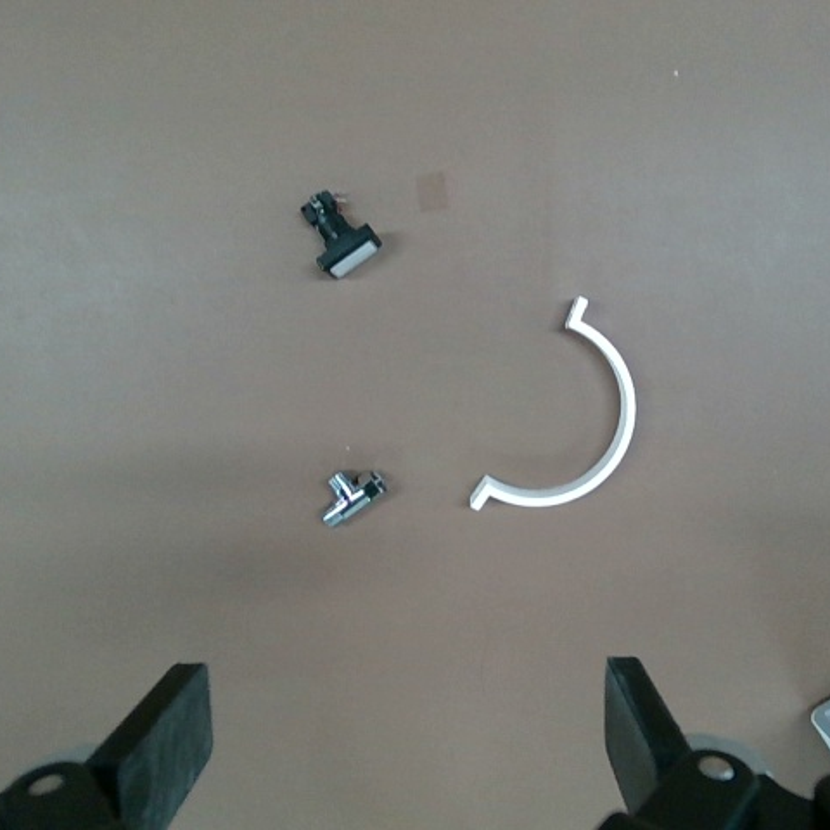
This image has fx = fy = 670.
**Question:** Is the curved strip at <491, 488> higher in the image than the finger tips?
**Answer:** Yes.

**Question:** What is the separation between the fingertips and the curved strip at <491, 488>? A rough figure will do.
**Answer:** 40 centimetres.

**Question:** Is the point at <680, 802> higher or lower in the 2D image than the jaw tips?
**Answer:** Lower.

